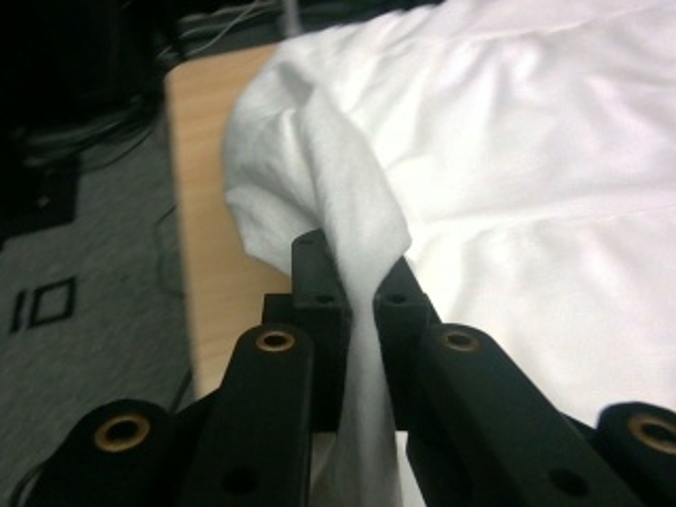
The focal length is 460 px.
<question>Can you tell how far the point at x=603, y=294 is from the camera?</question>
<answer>Approx. 0.254 metres.</answer>
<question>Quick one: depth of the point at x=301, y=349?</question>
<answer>Approx. 0.072 metres.</answer>
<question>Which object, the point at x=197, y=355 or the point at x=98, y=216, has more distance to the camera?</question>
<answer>The point at x=98, y=216.</answer>
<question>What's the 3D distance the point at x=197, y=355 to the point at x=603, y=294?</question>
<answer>Approx. 0.222 metres.</answer>
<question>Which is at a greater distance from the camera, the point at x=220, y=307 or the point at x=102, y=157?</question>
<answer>The point at x=102, y=157.</answer>
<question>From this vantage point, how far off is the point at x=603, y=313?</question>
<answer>Approx. 0.249 metres.</answer>
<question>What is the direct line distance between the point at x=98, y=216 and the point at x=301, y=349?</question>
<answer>Approx. 1.255 metres.</answer>
